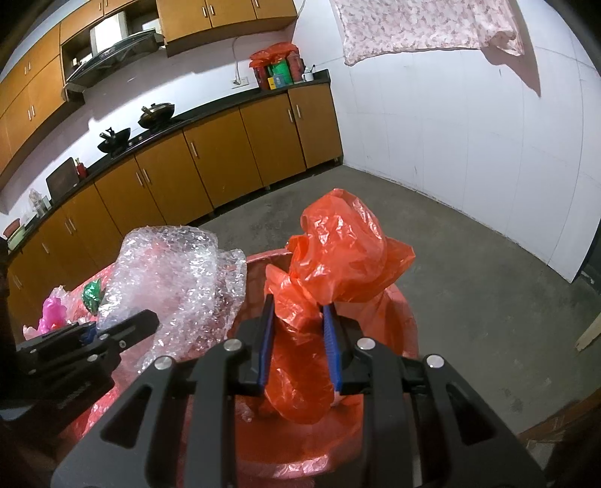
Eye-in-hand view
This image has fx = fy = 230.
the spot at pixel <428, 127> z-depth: 97.4 centimetres
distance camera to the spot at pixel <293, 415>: 9.2 centimetres
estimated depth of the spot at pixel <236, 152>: 149.3 centimetres
